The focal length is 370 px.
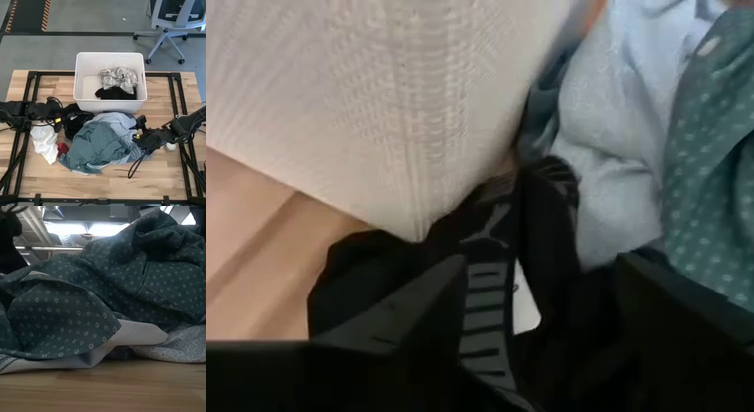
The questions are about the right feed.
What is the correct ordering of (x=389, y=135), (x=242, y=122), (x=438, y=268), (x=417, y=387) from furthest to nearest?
(x=242, y=122) > (x=389, y=135) > (x=438, y=268) > (x=417, y=387)

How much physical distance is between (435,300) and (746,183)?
18.4 cm

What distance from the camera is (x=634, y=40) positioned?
11.02 inches

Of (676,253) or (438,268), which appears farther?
(676,253)

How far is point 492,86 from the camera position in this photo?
7.40 inches

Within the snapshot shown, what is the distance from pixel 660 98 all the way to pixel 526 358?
7.49 inches

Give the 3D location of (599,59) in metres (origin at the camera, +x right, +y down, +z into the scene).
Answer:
(0.090, -0.111, 0.275)

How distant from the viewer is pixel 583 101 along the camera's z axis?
0.268m

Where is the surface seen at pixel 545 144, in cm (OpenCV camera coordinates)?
(5.1, -4.7, 28.4)

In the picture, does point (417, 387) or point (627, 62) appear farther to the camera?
point (627, 62)

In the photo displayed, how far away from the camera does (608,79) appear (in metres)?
0.266

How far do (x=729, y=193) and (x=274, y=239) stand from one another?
29.1cm

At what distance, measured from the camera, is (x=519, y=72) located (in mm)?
228

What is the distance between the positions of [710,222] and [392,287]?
18.7 cm

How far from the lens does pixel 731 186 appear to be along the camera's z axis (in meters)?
0.188

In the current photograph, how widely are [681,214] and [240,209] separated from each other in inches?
11.75

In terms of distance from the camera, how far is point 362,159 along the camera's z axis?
19.8cm

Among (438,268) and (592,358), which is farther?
(592,358)

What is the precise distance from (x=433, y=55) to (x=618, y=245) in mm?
162

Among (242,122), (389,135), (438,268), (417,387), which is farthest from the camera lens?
(242,122)

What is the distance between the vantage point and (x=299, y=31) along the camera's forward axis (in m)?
0.135

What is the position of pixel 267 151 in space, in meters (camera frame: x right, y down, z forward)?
(-0.143, -0.036, 0.254)

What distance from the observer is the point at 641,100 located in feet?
0.835
